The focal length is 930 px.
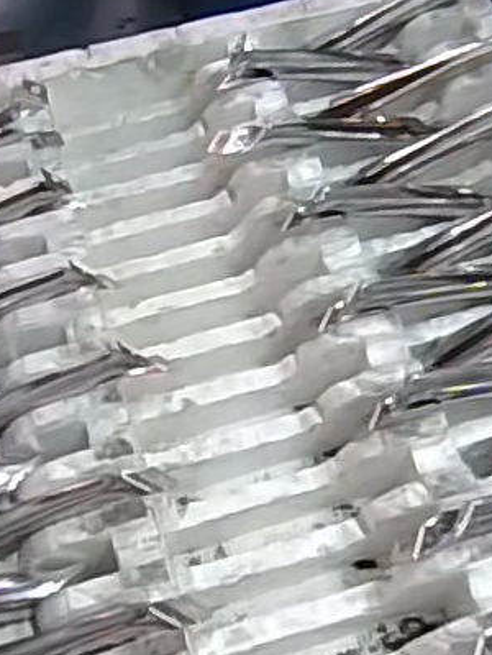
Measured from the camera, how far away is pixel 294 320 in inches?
22.53

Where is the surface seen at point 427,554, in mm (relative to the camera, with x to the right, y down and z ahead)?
(88, 109, 475)

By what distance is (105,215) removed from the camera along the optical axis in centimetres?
63.1

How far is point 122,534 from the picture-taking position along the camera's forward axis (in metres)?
0.494

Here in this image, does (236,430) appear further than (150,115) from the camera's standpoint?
No

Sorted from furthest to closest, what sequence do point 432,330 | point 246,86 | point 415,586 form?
point 246,86 > point 432,330 > point 415,586

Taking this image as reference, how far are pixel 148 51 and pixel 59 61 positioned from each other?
0.066 metres

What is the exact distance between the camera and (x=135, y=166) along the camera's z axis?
0.656 metres

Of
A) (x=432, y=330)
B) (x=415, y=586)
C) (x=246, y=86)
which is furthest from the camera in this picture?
(x=246, y=86)

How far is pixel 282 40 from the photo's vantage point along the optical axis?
27.54 inches

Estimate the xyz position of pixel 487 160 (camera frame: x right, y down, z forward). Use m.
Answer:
(0.164, -0.115, 0.635)

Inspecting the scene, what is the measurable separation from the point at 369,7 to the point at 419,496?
1.269 feet

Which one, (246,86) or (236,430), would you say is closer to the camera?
(236,430)

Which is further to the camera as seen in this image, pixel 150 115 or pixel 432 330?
pixel 150 115

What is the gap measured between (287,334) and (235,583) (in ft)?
0.492

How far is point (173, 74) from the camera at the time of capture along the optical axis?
686 millimetres

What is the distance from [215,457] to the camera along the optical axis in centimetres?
54.3

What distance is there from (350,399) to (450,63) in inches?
10.82

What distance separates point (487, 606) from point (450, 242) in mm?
242

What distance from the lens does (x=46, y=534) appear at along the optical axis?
49.1 centimetres

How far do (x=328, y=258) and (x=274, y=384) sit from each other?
0.087m

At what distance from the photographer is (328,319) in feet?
1.789

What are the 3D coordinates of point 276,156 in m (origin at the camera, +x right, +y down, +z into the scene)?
(0.020, -0.115, 0.617)
